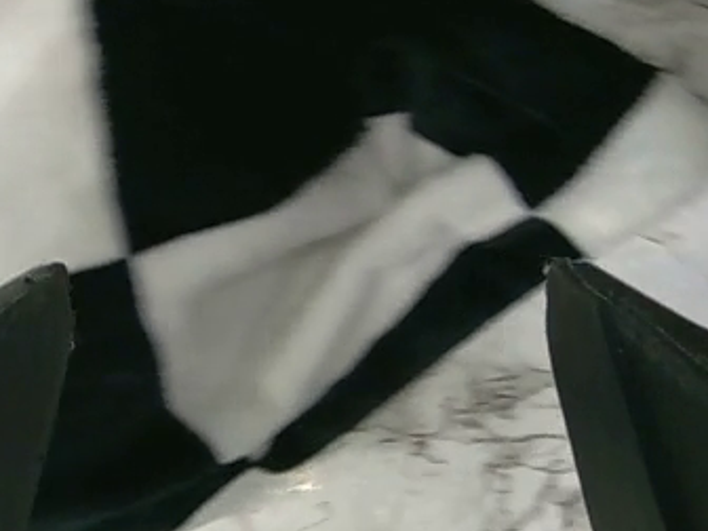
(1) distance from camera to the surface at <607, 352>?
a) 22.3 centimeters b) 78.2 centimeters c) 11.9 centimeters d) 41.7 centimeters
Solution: c)
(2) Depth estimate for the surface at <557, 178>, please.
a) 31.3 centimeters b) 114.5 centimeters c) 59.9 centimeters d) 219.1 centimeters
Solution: a)
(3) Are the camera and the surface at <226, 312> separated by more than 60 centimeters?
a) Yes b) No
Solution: b)
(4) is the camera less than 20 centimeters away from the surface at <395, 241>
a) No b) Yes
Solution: a)
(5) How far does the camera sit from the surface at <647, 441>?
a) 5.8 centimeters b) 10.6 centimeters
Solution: b)
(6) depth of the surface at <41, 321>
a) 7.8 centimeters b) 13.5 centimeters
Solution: b)
